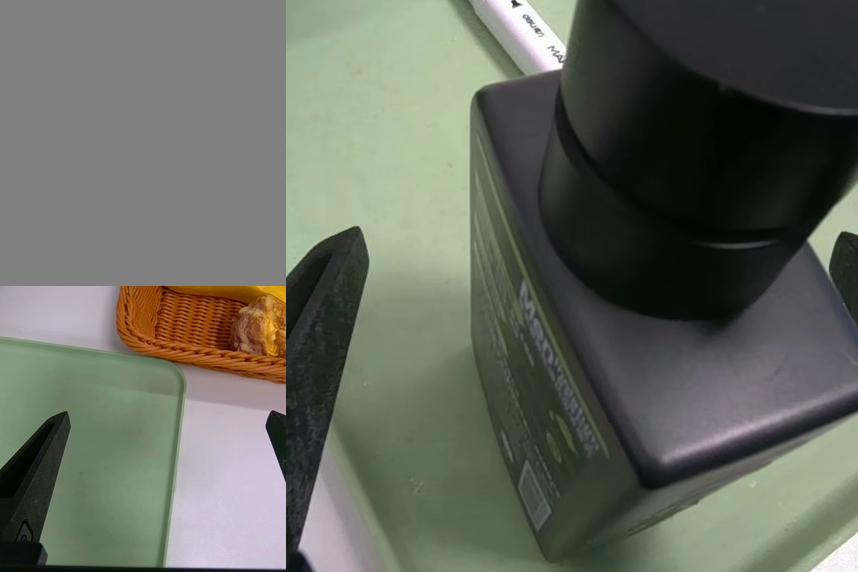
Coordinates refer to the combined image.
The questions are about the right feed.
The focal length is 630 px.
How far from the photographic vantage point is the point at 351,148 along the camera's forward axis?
0.20m

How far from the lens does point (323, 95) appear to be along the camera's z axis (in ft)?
0.69

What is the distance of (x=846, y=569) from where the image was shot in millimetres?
164

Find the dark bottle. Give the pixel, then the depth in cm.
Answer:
[625,380], 6.8 cm

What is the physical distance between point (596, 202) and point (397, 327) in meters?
0.12

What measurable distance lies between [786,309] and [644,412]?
2.2 centimetres

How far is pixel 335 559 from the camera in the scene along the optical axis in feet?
0.49

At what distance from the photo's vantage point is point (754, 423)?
68 mm

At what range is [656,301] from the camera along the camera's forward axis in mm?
69

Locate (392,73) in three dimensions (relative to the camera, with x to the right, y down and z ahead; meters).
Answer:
(-0.065, -0.076, 0.220)

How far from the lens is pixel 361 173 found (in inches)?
7.77

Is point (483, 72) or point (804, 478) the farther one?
point (483, 72)

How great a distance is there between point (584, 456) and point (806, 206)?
0.04 meters

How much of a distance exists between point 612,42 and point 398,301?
0.14 meters

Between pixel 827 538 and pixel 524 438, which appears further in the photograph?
pixel 827 538

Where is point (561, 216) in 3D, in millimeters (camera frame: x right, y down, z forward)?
(-1, -8, 70)

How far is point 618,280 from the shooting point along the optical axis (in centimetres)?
6.9

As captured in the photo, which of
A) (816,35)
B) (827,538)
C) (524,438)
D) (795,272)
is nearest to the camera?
(816,35)
